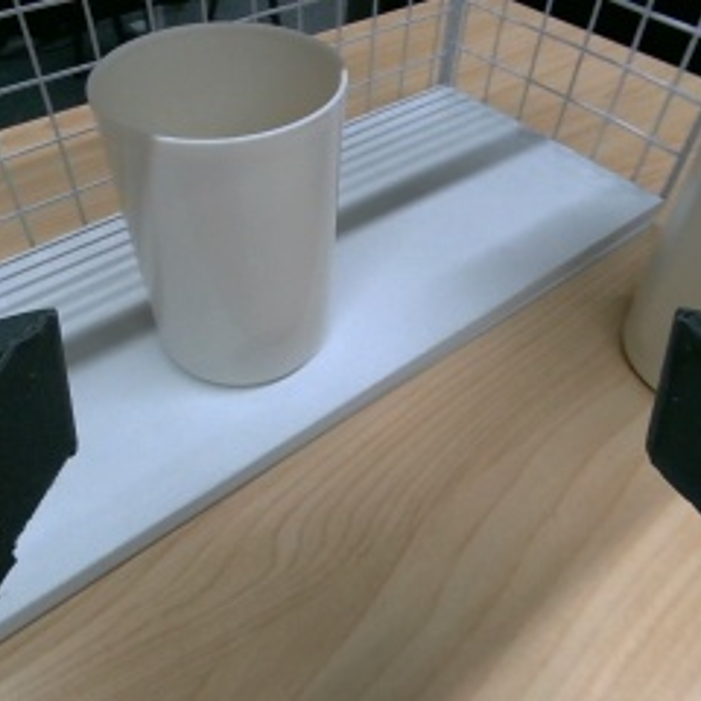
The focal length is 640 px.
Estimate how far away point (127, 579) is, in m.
0.199
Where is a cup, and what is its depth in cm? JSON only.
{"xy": [214, 94], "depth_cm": 20.9}
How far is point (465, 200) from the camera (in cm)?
31.1
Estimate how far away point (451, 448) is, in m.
0.235
